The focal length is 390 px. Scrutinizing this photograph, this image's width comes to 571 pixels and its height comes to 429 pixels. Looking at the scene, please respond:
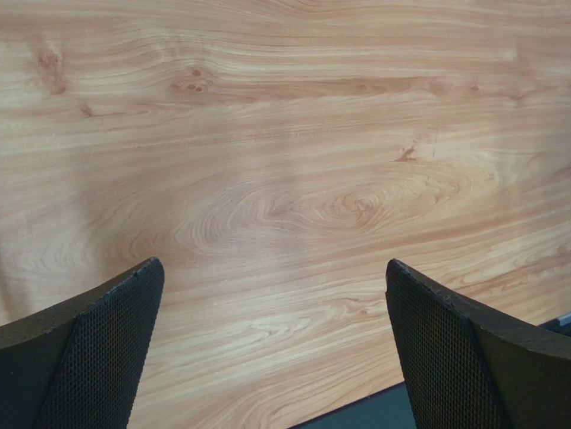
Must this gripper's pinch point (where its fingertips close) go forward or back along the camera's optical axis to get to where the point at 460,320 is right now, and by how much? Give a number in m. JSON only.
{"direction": "back", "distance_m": 0.060}

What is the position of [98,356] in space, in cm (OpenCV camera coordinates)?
(-4.6, 3.5, 9.2)

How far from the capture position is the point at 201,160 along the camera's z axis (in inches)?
10.87

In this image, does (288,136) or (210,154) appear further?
(288,136)

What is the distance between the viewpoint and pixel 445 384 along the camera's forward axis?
0.096 m

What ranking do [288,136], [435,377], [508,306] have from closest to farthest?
[435,377] < [288,136] < [508,306]

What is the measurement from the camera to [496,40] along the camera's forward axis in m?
0.397

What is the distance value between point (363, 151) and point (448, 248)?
13.1 cm

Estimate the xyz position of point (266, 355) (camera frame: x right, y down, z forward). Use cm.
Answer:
(-1.5, 10.9, 29.8)

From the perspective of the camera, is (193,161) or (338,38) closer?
(193,161)

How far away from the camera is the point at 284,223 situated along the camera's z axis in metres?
0.303

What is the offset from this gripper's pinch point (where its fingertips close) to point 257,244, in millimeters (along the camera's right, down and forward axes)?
(-17, 2, 145)

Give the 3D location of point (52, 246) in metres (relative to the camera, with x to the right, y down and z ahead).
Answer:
(-0.147, 0.020, 0.238)

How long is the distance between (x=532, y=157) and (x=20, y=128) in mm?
470

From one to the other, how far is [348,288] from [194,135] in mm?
176

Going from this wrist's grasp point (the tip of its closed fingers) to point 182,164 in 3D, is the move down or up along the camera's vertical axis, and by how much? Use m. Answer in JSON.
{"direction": "up", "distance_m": 0.055}

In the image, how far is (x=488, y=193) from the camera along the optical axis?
39.5 centimetres

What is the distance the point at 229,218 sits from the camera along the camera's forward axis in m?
0.285

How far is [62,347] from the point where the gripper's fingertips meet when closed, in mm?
83

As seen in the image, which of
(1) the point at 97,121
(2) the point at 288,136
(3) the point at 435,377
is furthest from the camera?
(2) the point at 288,136

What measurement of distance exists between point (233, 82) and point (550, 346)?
0.859 ft

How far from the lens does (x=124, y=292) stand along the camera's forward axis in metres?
0.109

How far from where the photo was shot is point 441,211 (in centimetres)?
37.0

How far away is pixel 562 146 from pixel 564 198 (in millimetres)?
59

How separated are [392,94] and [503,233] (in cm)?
19.2

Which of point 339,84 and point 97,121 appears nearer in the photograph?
point 97,121

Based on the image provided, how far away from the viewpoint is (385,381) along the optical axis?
0.345 meters
